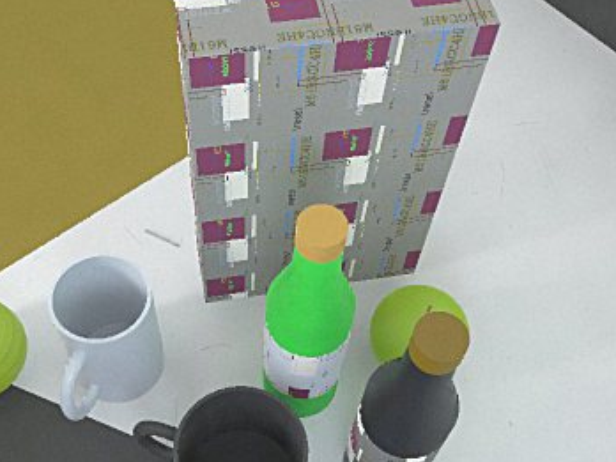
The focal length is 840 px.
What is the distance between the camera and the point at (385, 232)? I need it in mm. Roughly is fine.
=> Around 668 mm.
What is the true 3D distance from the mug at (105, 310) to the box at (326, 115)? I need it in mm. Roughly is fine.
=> Estimated: 259 mm.
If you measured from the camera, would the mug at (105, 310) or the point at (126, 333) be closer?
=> The point at (126, 333) is the nearer one.
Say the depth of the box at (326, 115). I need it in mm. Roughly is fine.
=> Somewhere near 532 mm.
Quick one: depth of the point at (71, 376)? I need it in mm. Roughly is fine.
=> Its depth is about 564 mm.
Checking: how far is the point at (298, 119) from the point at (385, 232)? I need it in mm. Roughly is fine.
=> Just about 170 mm.
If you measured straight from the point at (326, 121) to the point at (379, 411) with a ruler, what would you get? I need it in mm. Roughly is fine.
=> About 185 mm.
